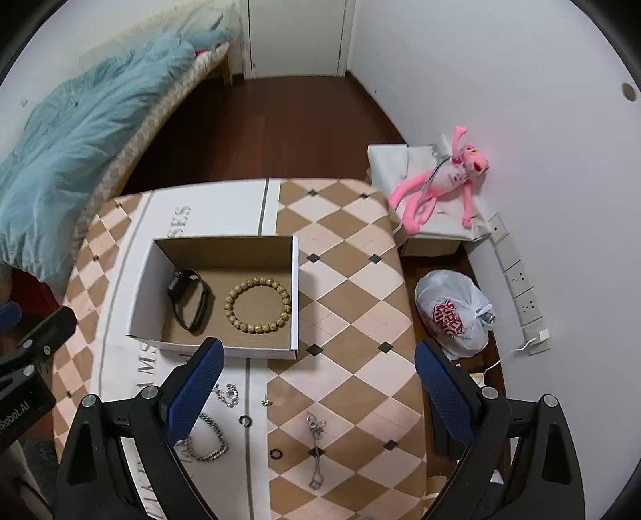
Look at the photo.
- How far is pixel (335, 188) from where the picture was taken?
A: 19.2 cm
B: 39.1 cm
- B: 39.1 cm
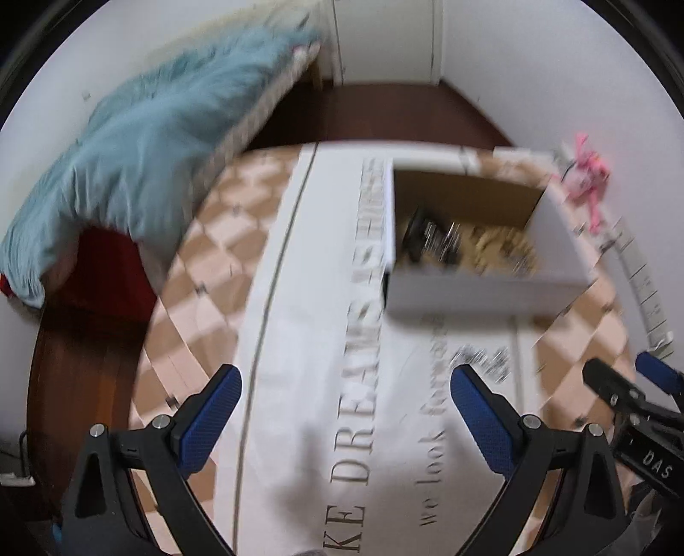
- How far is pixel (285, 107) from where the picture was taken?
A: 153.7 cm
B: 66.0 cm
C: 100.7 cm
- A: 153.7 cm
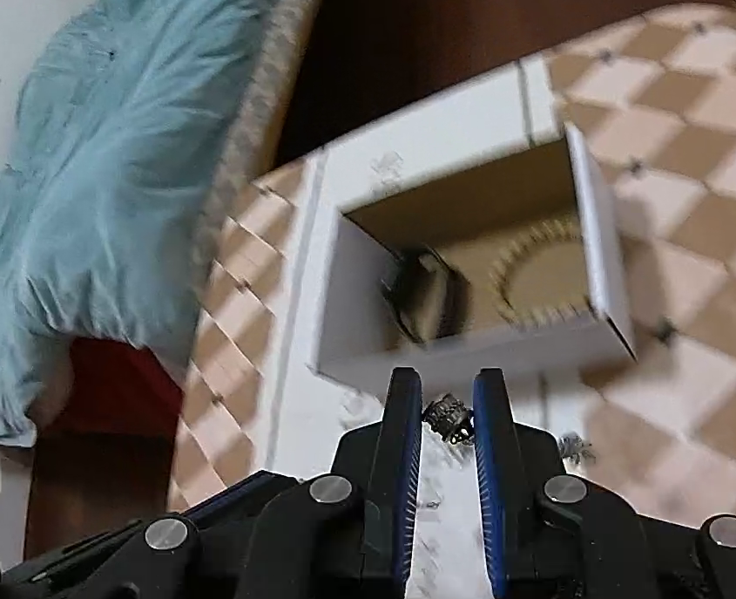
- How far is pixel (108, 4) from where the picture was taken?
A: 272.0 cm
B: 431.6 cm
C: 171.5 cm
- C: 171.5 cm
